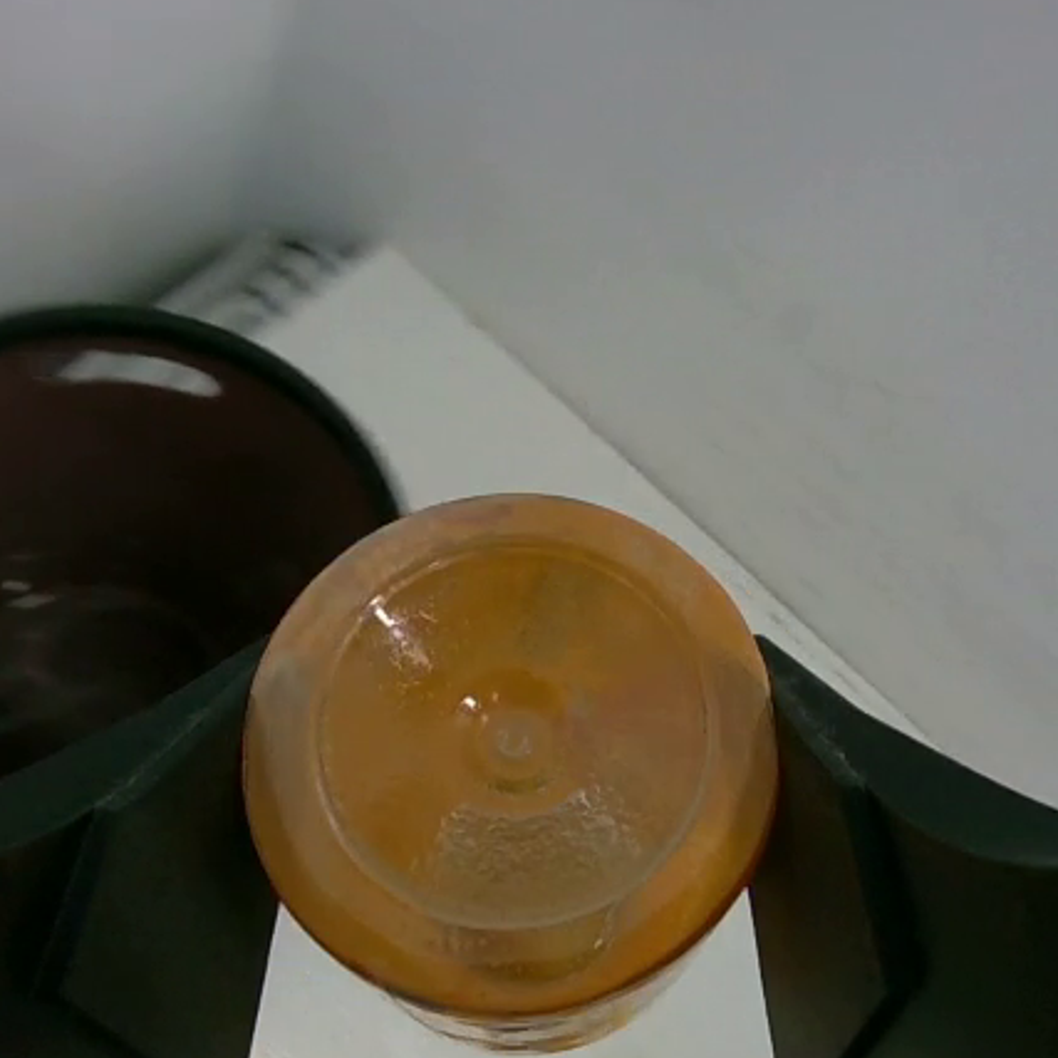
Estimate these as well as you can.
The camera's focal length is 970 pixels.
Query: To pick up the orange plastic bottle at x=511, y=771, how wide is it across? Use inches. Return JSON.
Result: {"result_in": 2.3}
